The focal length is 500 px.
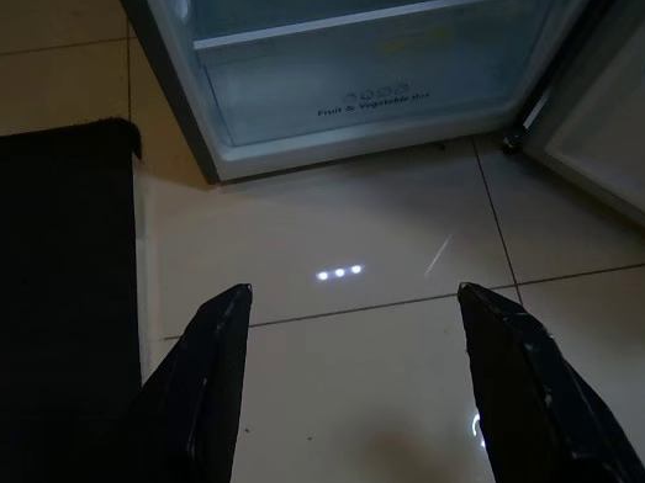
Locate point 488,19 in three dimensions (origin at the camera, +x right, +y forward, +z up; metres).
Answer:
(0.207, 0.615, 0.276)

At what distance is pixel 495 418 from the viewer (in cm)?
8.9

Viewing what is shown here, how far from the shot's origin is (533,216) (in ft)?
2.68

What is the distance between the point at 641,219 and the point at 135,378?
79.9cm

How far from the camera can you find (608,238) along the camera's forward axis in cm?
80.5

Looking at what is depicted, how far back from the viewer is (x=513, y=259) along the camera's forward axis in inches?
31.19

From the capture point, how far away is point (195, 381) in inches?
2.91

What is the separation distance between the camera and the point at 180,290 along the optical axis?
30.74 inches

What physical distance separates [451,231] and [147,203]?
505 mm

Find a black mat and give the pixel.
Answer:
(31, 329)

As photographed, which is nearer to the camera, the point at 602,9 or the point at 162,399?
the point at 162,399

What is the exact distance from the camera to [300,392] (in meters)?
0.72

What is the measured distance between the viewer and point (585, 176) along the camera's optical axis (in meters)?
0.75

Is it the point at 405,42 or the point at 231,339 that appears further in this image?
the point at 405,42

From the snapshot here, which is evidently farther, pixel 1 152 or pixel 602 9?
pixel 1 152

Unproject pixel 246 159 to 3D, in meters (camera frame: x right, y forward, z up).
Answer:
(-0.116, 0.770, 0.126)

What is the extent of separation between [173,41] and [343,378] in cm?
49.2

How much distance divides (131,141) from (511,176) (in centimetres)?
65.7
